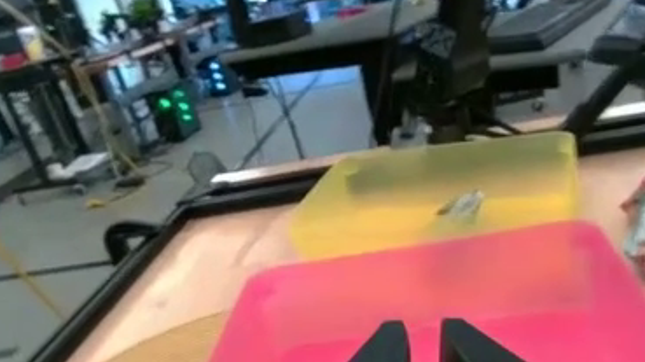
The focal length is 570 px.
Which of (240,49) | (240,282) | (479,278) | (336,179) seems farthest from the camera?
(240,49)

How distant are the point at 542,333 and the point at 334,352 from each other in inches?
6.01

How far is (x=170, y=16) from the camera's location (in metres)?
4.879

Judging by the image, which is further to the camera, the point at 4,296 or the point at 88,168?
the point at 88,168

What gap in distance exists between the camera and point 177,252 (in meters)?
0.685

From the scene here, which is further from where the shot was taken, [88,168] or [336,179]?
[88,168]

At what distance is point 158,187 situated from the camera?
12.193 feet

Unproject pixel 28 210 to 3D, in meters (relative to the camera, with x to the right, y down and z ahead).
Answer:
(-2.019, 0.215, 4.052)

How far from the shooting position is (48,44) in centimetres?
395.5

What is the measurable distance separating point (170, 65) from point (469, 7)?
175.73 inches

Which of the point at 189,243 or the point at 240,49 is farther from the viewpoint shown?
the point at 240,49

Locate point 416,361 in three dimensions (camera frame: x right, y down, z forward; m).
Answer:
(0.067, 0.128, 0.388)

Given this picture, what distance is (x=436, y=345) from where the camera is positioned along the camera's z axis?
396 millimetres

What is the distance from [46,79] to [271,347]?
3.976 meters

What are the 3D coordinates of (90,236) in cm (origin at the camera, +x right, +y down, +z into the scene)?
(-129.7, 32.0, 325.5)

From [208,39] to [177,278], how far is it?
15.263ft

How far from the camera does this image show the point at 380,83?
1.087 meters

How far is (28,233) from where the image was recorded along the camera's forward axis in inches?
140.08

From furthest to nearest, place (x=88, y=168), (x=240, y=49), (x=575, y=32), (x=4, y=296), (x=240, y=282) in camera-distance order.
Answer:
(x=88, y=168) → (x=4, y=296) → (x=240, y=49) → (x=575, y=32) → (x=240, y=282)

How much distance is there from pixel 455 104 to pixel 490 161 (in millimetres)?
113

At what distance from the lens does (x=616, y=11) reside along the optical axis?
110.1cm

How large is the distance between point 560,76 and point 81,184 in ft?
12.331

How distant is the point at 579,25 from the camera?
3.402 feet
